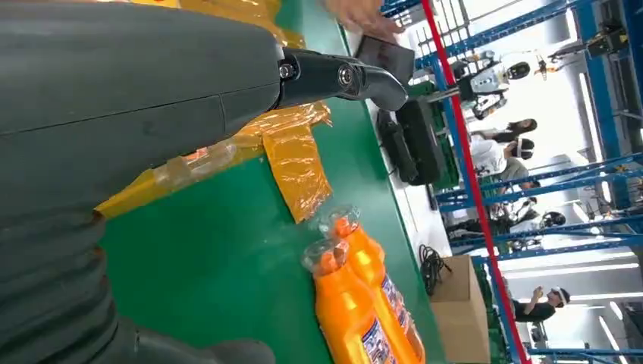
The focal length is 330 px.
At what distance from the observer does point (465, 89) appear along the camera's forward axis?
3.184 meters

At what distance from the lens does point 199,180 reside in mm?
290

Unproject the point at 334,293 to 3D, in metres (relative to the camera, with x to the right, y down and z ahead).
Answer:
(0.008, 0.132, 0.392)

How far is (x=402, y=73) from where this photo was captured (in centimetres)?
82.1

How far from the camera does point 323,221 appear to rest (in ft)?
1.571

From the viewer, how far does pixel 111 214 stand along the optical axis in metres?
0.218

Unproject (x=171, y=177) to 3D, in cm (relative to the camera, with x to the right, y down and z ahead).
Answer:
(-12.5, -0.5, 26.0)

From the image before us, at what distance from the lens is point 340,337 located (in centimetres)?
38.7

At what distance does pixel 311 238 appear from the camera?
1.451 ft

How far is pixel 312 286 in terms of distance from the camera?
1.370 feet

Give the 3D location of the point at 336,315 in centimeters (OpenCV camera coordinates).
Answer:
(1.1, 15.7, 38.8)

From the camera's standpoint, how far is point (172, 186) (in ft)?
0.863
